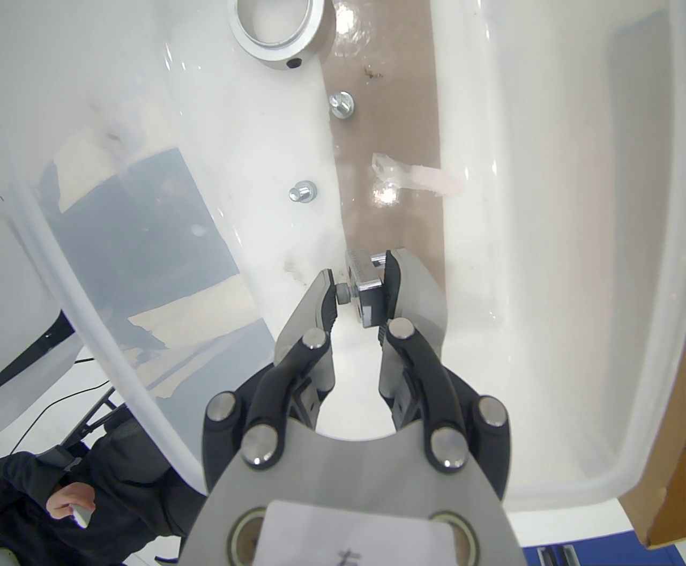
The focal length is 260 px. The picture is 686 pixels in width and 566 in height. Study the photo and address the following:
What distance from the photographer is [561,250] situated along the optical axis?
153 mm

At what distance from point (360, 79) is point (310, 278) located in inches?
4.78

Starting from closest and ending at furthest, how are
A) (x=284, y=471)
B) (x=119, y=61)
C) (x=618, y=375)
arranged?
(x=284, y=471) → (x=119, y=61) → (x=618, y=375)

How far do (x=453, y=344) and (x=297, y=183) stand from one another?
0.154 m

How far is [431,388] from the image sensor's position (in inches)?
2.75

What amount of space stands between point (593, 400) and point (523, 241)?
0.492 feet

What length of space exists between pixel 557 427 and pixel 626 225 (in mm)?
172

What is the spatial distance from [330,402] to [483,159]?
0.708ft

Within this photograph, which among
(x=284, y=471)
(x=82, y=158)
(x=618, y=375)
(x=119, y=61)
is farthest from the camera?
(x=618, y=375)

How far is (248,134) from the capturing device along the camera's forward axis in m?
0.150

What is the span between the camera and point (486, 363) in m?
0.188

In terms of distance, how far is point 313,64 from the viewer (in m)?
0.133

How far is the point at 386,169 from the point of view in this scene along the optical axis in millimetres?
149

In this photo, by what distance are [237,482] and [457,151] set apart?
0.165 m

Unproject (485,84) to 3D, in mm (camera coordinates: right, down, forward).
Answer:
(67, -95, 128)

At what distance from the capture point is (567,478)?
0.317 feet

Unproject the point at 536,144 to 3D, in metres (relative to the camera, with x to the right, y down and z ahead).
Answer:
(0.098, -0.067, 0.135)

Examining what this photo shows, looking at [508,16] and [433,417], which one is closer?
[433,417]

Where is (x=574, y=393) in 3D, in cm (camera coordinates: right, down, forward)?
(16.9, 9.4, 19.1)

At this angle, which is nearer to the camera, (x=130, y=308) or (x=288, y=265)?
(x=130, y=308)

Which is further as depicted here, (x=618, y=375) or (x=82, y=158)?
(x=618, y=375)

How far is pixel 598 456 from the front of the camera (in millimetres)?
96

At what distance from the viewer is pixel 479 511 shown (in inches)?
1.89
